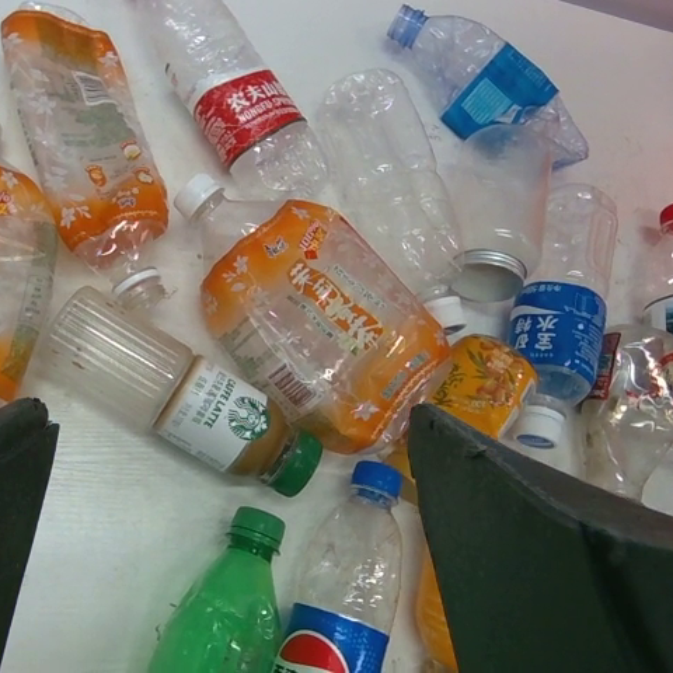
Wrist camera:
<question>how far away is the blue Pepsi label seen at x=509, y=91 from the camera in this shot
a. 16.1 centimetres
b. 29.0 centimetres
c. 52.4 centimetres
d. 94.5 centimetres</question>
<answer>c</answer>
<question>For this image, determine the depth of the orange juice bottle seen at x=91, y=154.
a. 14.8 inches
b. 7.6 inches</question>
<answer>a</answer>
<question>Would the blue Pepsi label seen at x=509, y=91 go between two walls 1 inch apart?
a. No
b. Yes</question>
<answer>a</answer>
